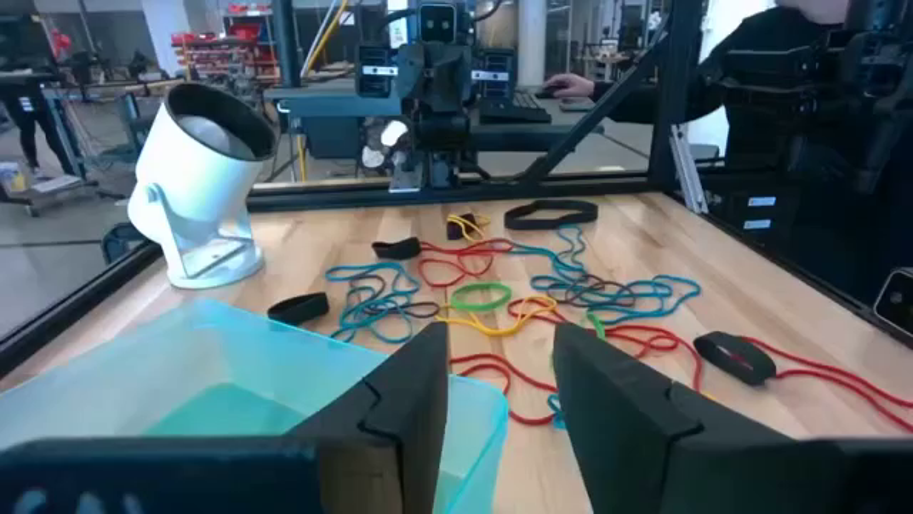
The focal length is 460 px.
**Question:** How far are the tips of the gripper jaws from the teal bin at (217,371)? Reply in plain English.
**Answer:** Estimated at 35.4 centimeters.

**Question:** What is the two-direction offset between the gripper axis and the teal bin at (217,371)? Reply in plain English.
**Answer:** It's 21.4 centimeters to the left and 16.2 centimeters down.

